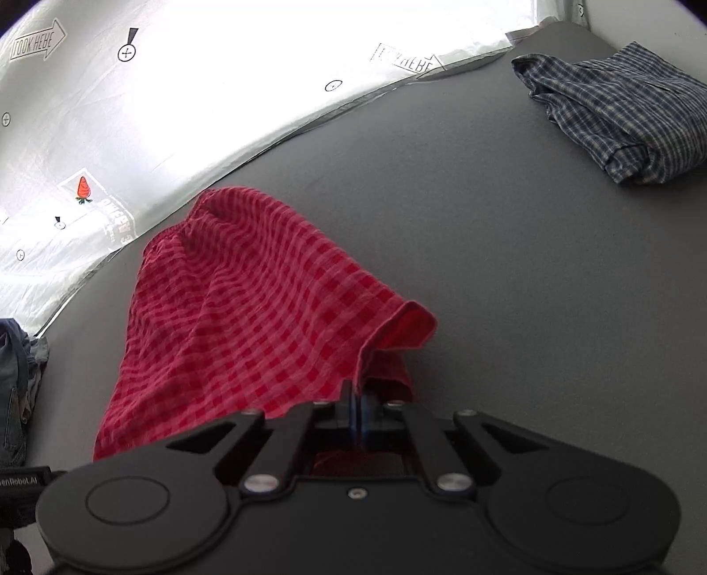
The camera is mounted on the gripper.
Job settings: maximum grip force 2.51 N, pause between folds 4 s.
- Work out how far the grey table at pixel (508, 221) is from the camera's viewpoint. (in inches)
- 8.6in
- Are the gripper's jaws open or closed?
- The gripper's jaws are closed.
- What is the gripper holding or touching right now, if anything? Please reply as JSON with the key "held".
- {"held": "red checked cloth"}
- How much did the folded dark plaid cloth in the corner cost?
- Can't tell from the photo.
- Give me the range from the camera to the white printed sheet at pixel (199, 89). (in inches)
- 14.0in
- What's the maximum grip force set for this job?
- 2.51 N
